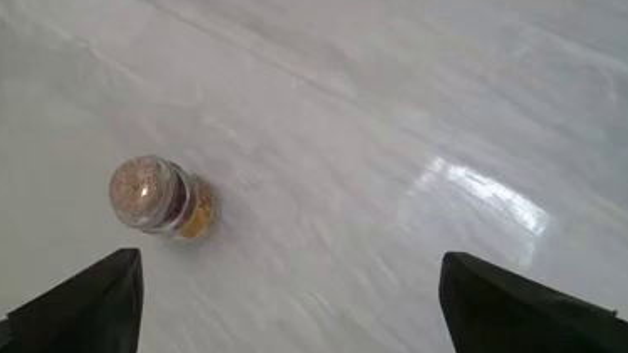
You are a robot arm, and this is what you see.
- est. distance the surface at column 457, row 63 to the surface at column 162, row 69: 18.7 centimetres.
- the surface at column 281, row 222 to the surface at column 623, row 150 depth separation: 4.3 centimetres.
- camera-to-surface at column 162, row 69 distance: 35.5 centimetres.
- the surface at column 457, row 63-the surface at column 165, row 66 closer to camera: The surface at column 457, row 63.
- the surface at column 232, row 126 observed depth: 32.6 centimetres.
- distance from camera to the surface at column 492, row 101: 28.1 centimetres.
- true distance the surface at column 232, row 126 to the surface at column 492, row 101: 14.5 centimetres.
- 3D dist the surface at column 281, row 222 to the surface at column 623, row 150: 16.5 centimetres.
